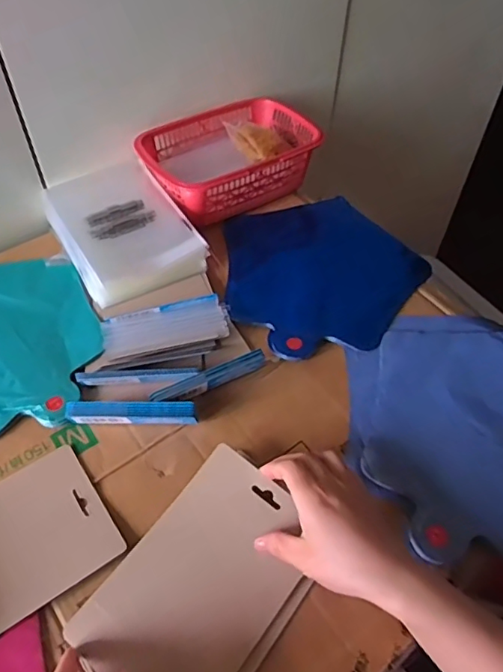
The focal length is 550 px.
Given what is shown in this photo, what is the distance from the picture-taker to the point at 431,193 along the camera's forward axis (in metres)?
1.364

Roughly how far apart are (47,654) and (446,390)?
40.4 cm

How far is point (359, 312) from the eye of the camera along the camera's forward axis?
59.5cm

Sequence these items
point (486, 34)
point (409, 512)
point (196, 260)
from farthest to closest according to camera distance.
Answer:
point (486, 34), point (196, 260), point (409, 512)

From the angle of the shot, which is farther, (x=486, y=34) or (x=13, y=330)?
(x=486, y=34)

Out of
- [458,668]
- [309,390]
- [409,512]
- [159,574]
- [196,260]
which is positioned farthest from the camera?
[196,260]

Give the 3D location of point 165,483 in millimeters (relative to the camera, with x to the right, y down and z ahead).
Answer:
(-75, 127, 471)

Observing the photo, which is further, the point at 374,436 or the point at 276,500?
the point at 374,436

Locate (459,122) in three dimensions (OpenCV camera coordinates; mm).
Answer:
(470, -481, 1230)

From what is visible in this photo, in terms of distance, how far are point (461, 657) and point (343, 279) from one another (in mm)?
384

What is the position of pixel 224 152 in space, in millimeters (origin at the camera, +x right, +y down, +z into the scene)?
(-38, -261, 773)

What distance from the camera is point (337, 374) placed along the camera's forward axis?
1.787 feet

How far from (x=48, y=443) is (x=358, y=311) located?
0.343 meters

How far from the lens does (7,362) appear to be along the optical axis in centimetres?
53.7

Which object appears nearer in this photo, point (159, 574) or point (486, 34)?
point (159, 574)

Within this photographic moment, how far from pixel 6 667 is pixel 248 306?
37.8 centimetres

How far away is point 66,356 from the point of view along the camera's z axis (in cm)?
53.6

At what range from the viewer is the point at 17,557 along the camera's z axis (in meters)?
0.427

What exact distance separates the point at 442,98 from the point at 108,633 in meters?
1.216

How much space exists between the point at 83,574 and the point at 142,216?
0.392 metres

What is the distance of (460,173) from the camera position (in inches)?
51.89

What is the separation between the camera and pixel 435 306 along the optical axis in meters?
0.615

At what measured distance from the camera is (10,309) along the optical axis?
0.583 metres
